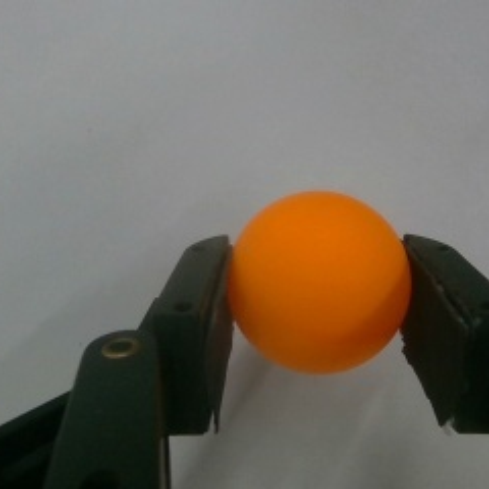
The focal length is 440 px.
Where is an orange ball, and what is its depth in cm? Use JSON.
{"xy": [318, 278], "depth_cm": 7.0}
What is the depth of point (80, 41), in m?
0.200
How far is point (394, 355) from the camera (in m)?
0.144
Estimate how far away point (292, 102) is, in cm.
20.0
